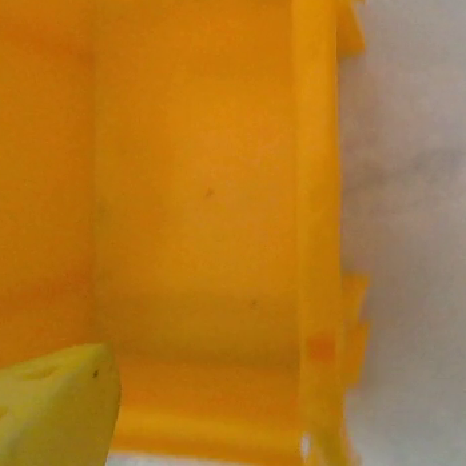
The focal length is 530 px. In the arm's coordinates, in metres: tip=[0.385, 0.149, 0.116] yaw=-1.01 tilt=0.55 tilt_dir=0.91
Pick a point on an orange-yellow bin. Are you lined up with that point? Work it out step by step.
Orange-yellow bin: at (127, 16)
Going straight down, the gripper lands at: (325, 334)
Error right in the image ≈ -0.090 m
Error up in the image ≈ 0.105 m
Image right, in the arm's axes = (cos(yaw), sin(yaw)) = (cos(-1.01), sin(-1.01)) = (0.532, -0.847)
Image up, in the arm's axes = (-sin(yaw), cos(yaw)) = (0.847, 0.532)
Move = error right * image right + error up * image up = -0.090 * (0.532, -0.847) + 0.105 * (0.847, 0.532) = (0.041, 0.132) m
Goal = tip + move = (0.385, 0.149) + (0.041, 0.132) = (0.426, 0.281) m
Distance to move = sqrt(0.041^2 + 0.132^2) = 0.138 m
Lined up (within 0.02 m)? 0.138 >= 0.02, so no
